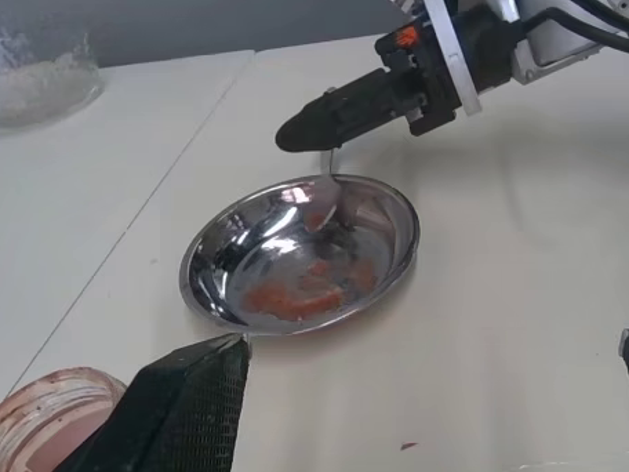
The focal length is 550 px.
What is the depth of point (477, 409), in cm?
24.4
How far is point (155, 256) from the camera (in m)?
0.370
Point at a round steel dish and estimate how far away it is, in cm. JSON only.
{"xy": [258, 273], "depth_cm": 33.3}
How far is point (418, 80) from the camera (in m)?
0.305
